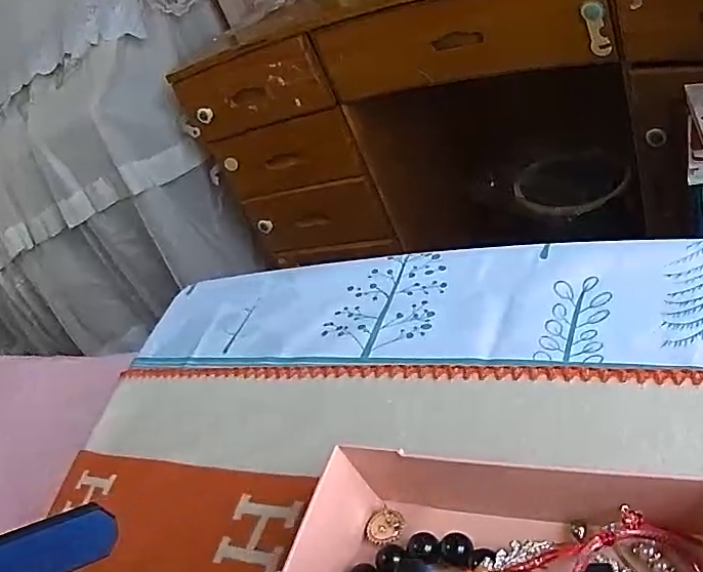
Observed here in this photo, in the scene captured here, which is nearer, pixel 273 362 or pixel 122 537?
pixel 122 537

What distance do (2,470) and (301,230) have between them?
2.694 ft

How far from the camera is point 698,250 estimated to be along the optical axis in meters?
0.35

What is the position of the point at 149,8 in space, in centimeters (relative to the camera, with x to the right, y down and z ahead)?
(-47.8, -63.4, 127.9)

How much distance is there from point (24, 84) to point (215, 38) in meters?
0.50

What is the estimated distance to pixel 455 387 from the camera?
340mm

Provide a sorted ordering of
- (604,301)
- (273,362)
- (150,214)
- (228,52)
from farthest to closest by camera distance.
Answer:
(150,214) → (228,52) → (273,362) → (604,301)

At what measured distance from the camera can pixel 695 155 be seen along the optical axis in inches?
26.07

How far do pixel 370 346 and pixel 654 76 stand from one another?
729 millimetres

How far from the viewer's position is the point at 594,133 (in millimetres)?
1231

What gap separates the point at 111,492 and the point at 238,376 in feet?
0.41

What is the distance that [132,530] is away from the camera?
0.37m

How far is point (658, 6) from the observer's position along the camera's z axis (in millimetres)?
784

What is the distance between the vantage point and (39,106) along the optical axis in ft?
4.46

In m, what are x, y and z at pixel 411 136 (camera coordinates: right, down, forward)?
(0.111, -0.308, 1.276)

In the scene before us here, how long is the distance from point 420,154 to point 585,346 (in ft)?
3.39

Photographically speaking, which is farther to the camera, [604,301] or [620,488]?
[604,301]

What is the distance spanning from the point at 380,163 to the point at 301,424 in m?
0.92

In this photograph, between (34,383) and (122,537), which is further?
(34,383)

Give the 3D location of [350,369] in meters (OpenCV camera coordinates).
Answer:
(0.000, 0.051, 0.389)

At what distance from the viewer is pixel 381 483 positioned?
0.28 metres

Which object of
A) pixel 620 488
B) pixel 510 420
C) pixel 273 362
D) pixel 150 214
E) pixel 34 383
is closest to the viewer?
pixel 620 488

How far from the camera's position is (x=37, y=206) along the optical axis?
149.4 cm
